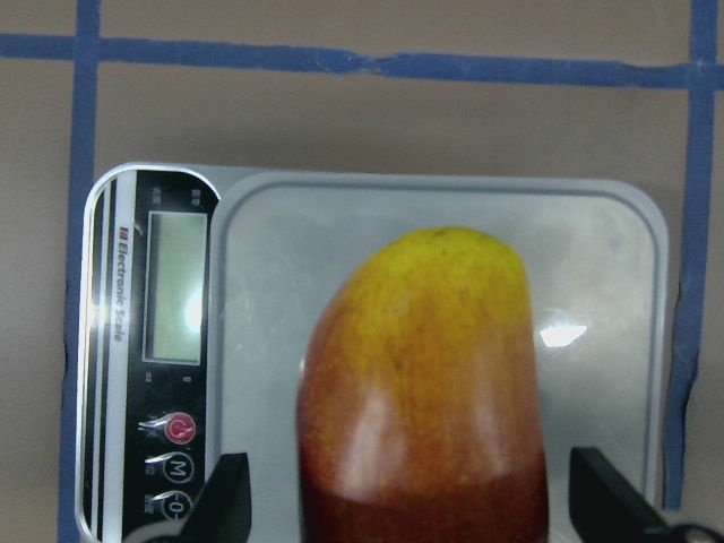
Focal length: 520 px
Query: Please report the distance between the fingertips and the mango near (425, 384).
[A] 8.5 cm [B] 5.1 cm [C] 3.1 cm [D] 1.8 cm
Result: [B]
